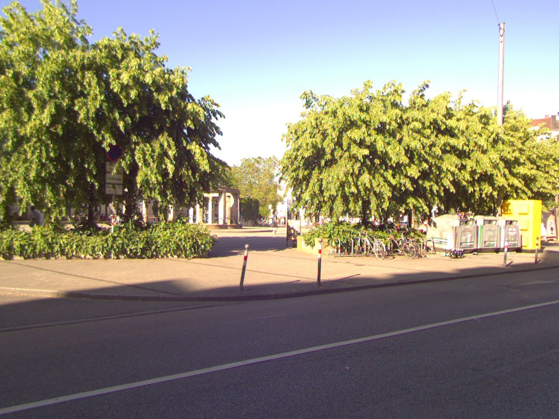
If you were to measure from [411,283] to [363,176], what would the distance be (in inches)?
227

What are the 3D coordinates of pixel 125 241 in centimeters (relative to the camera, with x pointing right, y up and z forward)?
(-510, -102, 1331)

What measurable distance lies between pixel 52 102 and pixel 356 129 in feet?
33.7

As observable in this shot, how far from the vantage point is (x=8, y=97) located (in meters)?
11.4

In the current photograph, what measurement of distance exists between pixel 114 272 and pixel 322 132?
993cm

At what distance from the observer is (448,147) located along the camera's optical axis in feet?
61.5

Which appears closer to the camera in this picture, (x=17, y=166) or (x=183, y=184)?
(x=17, y=166)

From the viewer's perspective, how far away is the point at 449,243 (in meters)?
17.3

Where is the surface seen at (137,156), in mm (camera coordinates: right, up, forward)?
(-4344, 1558, 12298)

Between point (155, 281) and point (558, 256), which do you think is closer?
point (155, 281)

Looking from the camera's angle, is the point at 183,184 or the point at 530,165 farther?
the point at 530,165

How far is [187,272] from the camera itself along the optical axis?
10321mm

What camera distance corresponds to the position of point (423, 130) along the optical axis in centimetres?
1699

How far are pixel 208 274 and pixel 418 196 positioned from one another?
11.4m

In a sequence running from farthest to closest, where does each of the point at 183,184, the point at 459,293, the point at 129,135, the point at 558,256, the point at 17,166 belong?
the point at 558,256 → the point at 183,184 → the point at 129,135 → the point at 17,166 → the point at 459,293

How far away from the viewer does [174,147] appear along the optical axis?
47.8ft

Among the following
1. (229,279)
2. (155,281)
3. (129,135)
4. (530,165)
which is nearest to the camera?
(155,281)

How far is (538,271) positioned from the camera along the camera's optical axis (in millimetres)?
12624

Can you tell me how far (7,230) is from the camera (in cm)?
1240

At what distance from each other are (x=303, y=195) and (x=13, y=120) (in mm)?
10042

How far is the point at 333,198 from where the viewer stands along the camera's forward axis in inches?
649

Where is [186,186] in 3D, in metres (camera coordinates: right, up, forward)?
(-3.19, 0.75, 13.84)

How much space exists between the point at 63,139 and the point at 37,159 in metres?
1.07
